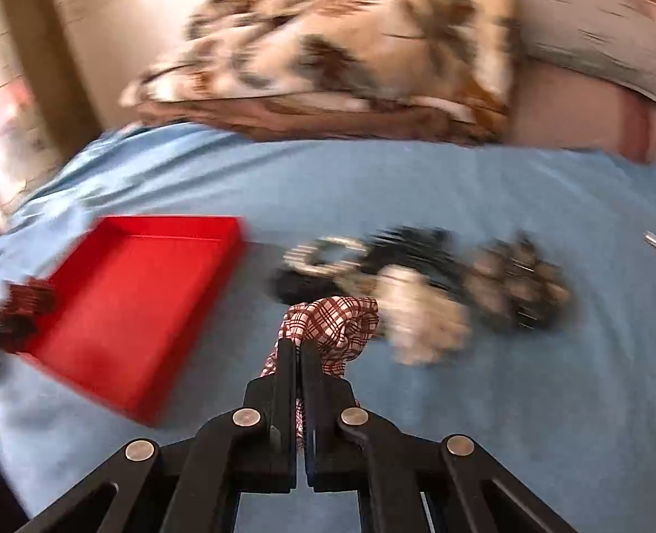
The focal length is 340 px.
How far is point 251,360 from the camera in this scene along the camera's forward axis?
0.270 m

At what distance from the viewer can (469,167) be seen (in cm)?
45.1

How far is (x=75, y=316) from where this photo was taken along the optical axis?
31.2cm

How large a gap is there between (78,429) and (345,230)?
1.121ft

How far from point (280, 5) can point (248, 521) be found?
798mm

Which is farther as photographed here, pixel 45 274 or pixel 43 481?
pixel 45 274

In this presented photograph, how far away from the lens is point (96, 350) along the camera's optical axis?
0.910ft

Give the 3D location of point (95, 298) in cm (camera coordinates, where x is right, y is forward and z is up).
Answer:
(-27.1, 33.2, -4.0)

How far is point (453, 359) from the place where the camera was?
251 millimetres

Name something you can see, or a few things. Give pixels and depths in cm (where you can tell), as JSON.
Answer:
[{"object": "red plaid scrunchie", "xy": [335, 323], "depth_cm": 13.5}, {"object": "white scrunchie", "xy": [425, 314], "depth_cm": 23.0}, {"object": "red tray", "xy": [141, 298], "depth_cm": 32.8}, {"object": "grey pillow", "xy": [596, 24]}]

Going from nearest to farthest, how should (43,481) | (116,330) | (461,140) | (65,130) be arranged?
(43,481)
(116,330)
(461,140)
(65,130)

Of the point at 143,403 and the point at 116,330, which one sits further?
the point at 116,330

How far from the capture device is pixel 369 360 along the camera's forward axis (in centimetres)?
26.1

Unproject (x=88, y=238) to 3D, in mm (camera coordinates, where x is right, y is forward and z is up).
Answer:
(-328, 383, 37)

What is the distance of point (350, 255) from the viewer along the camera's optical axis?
13.74 inches

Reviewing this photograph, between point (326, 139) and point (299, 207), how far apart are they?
8.33 inches

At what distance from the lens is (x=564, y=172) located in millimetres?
418

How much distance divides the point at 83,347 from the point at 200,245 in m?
0.182
